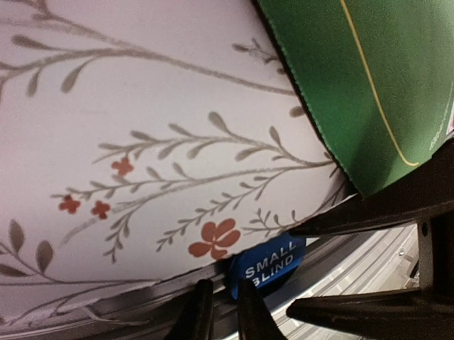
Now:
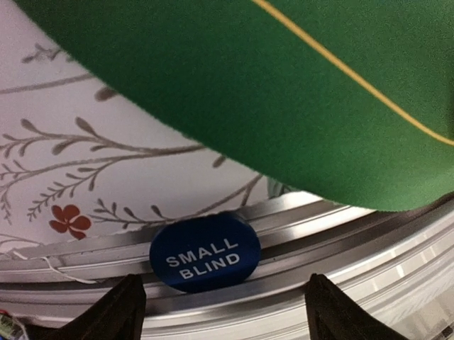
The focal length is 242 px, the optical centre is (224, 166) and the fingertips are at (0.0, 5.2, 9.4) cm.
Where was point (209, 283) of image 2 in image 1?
[269, 287]
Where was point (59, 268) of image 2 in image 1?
[109, 314]
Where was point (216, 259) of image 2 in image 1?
[279, 263]
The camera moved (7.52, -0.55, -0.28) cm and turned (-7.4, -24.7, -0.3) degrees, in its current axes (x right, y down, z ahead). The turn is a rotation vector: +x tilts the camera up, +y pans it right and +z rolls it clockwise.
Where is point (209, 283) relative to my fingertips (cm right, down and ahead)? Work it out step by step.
Match in image 1: (269, 287)
Lens distortion: significant, but it mostly cancels in the depth
Corrected for the turn = (269, 287) rotated by (7.4, 24.7, 0.3) degrees = (387, 269)
Parallax in x = 387 - 209 = 178 px
Pixels from centre = 387 - 224 = 163 px
Depth = (focal length * move right - pixels from centre * move ahead) / parallax = (242 * 7.52 - 163 * (-0.28)) / 178 = (1819.84 - (-45.64)) / 178 = 1865.48 / 178 = 10.5 cm
Right of the camera ≈ -0.7 cm
Down from the camera ≈ 5.5 cm
Offset = (right, down, depth) - fingertips = (-0.7, 5.5, 10.5) - (0.0, 5.2, 9.4) = (-0.7, 0.3, 1.1) cm
If I closed now, would that point be between the fingertips? maybe
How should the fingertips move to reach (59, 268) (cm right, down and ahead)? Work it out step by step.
Match in image 1: (109, 314)
Lens distortion: too large to triangulate
Depth ≈ 9.6 cm
Right of the camera ≈ -8.4 cm
Down from the camera ≈ 5.1 cm
Offset = (right, down, depth) - fingertips = (-8.4, 5.1, 9.6) - (0.0, 5.2, 9.4) = (-8.4, -0.1, 0.2) cm
If I closed now, would that point be between the fingertips? no
